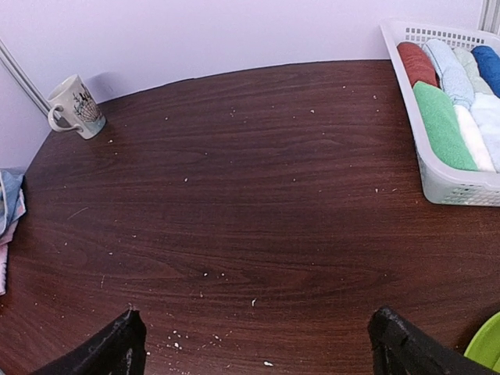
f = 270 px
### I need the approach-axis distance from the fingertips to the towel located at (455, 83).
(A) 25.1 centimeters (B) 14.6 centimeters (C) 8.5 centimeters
(A) 25.1 centimeters

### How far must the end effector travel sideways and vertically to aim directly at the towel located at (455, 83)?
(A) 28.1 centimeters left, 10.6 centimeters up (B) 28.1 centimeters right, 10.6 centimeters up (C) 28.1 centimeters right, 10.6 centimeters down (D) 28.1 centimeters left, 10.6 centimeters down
(B) 28.1 centimeters right, 10.6 centimeters up

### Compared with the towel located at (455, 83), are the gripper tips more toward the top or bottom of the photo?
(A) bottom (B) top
(A) bottom

